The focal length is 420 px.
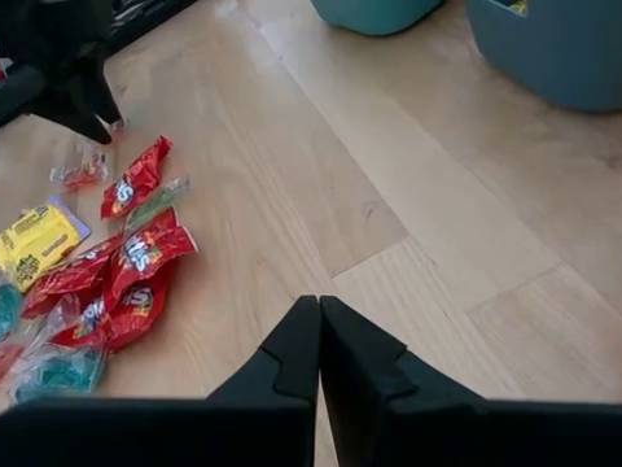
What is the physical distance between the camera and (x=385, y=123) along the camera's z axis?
289 millimetres

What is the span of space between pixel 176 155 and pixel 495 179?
26.3 centimetres

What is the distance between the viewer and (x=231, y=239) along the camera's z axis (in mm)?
275

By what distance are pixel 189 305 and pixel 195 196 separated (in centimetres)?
10.0

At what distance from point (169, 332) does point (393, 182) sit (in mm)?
162

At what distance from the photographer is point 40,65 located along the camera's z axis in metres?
0.358

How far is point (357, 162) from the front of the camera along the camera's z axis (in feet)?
0.906

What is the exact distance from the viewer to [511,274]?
0.194m

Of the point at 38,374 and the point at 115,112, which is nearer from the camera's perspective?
the point at 38,374

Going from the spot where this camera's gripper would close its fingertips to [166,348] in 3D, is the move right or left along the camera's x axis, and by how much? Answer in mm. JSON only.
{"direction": "left", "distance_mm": 87}

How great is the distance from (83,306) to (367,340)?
0.251 meters

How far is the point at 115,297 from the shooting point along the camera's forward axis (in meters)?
0.259

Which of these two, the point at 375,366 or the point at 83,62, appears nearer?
the point at 375,366

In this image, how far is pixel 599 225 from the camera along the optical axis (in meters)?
0.193

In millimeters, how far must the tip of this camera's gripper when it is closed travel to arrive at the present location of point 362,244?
128

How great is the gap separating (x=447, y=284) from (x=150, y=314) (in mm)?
170

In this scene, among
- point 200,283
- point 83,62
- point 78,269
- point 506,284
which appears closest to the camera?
point 506,284

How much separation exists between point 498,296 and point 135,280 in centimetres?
20.7

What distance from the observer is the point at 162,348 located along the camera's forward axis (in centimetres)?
24.0

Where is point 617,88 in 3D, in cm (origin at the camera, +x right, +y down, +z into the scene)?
(14.5, -6.9, 21.0)

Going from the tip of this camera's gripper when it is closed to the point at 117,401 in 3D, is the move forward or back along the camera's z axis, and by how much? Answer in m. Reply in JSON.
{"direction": "back", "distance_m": 0.076}

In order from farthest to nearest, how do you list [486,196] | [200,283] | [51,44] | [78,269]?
[51,44], [78,269], [200,283], [486,196]

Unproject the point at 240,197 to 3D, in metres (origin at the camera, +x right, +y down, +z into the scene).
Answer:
(-0.051, -0.025, 0.298)

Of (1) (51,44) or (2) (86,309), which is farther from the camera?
(1) (51,44)

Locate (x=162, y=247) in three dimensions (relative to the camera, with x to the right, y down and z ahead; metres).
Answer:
(-0.098, 0.009, 0.270)

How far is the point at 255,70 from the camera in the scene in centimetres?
41.1

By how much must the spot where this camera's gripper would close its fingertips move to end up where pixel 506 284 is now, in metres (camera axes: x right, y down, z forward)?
(0.084, 0.003, 0.082)
